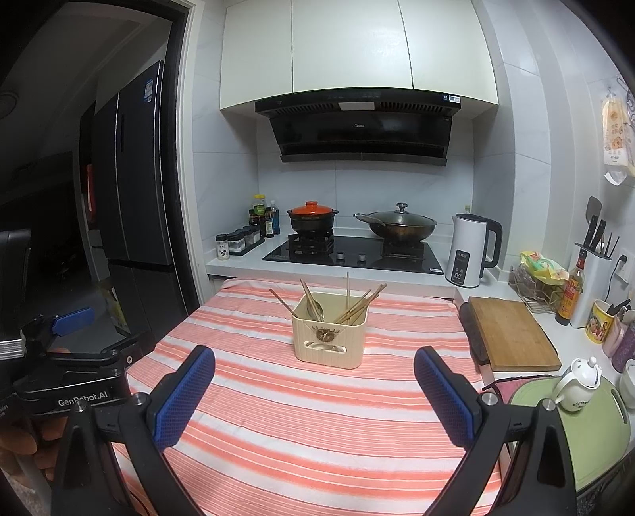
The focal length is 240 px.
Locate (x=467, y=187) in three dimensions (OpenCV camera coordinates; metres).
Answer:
(0.844, -0.478, 1.079)

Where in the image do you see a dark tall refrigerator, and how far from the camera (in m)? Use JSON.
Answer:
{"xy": [135, 178], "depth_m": 0.912}

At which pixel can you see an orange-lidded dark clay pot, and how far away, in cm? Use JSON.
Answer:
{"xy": [312, 218], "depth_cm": 106.1}

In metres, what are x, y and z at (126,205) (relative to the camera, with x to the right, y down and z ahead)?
(-1.016, -0.378, 0.999)

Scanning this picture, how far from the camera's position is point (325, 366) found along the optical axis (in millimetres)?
537

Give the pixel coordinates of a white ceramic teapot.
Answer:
(577, 382)

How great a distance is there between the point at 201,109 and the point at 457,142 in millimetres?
1284

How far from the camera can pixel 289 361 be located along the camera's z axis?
0.56 meters

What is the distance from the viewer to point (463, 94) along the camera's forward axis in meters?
0.63

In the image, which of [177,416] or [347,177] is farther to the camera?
[347,177]

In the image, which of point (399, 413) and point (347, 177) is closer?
point (399, 413)

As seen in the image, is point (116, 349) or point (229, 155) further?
point (229, 155)

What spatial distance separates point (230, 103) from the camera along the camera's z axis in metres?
0.90

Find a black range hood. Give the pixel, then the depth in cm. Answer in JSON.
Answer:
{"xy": [363, 127], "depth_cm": 98.2}

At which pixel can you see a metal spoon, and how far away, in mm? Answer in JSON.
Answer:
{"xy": [315, 309], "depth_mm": 608}

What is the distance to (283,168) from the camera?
1344mm

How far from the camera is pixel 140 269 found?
1123 millimetres

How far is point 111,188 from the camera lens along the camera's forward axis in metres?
1.00

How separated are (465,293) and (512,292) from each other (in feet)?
0.75

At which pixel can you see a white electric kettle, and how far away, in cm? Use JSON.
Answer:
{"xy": [468, 249], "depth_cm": 69.3}

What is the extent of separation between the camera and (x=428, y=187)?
1.16 meters

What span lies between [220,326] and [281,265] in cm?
37.8

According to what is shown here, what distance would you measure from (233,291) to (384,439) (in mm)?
728
